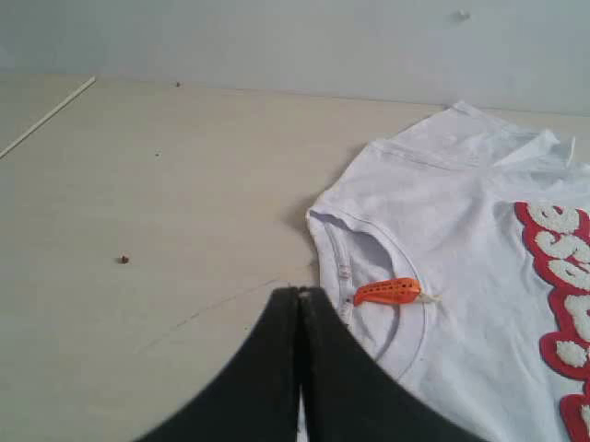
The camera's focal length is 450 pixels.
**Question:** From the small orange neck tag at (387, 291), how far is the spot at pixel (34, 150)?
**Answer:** ~0.422m

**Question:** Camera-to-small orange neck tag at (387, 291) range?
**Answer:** ~0.336m

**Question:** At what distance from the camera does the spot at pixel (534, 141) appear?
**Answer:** ~0.574m

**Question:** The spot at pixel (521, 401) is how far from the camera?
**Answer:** ~0.287m

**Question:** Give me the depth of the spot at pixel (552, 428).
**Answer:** ~0.273m

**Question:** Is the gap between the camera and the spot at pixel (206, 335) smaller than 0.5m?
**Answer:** Yes

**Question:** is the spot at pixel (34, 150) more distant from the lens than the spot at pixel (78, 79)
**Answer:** No

